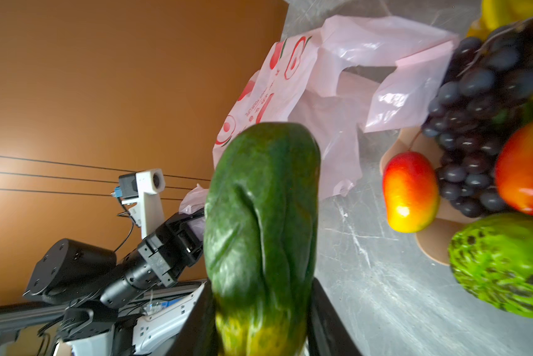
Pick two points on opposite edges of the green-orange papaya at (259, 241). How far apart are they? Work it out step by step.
Physical span ≈ 4.3 cm
Edges: (204, 239), (316, 244)
Span in the image = √((316 - 204)² + (244 - 239)²) = 112 px
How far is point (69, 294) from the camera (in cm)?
24.5
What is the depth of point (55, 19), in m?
0.452
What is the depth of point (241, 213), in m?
0.072
